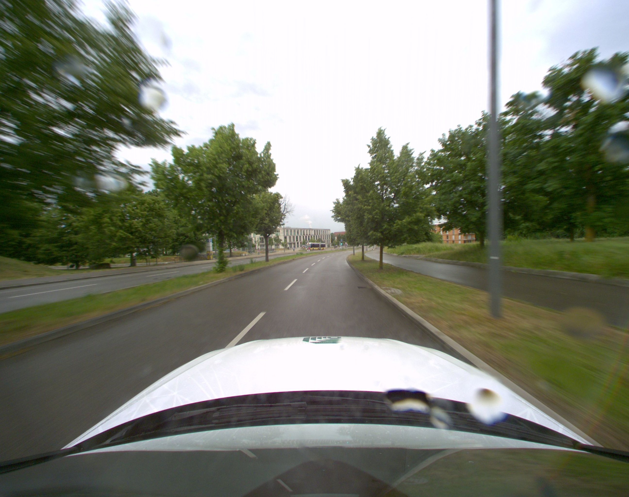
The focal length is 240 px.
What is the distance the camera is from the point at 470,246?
1611cm

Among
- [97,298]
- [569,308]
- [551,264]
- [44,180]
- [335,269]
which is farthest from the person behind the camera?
[335,269]

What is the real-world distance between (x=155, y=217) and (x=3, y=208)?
922 inches

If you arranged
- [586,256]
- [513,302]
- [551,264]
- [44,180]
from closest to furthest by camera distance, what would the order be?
1. [44,180]
2. [513,302]
3. [586,256]
4. [551,264]

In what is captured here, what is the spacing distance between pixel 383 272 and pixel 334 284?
371cm

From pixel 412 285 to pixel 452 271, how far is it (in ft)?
13.9

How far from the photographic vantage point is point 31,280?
42.1 ft

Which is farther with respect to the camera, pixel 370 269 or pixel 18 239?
pixel 18 239

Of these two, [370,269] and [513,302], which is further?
[370,269]

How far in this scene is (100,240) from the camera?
20901 mm

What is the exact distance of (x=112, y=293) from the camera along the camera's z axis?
26.3ft

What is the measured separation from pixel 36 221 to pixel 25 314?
197cm

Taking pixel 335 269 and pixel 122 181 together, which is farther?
pixel 335 269

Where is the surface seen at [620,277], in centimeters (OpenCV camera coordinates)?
(843, 84, 658)

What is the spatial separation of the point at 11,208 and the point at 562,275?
46.4ft

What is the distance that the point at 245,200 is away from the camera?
13.3 metres

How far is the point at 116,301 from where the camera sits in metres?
6.43

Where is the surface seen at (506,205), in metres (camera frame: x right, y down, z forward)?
(11.04, -2.44, 13.86)

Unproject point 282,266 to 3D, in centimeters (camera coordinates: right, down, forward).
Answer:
(-306, 158, 1984)

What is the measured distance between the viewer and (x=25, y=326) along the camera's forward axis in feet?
14.1

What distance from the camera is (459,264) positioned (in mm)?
14116

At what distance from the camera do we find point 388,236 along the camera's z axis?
14329 mm

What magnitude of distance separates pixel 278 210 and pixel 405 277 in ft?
54.1
